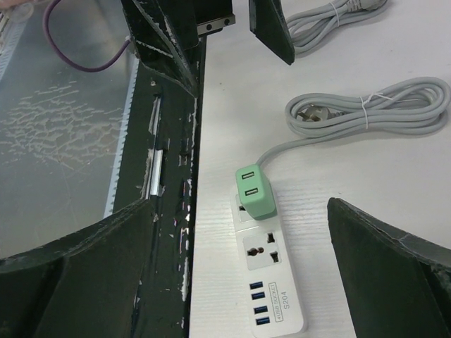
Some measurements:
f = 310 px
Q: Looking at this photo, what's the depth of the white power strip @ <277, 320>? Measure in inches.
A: approximately 10.6 inches
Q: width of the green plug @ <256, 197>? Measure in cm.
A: approximately 3.2 centimeters
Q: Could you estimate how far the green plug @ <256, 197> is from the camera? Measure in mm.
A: approximately 277 millimeters
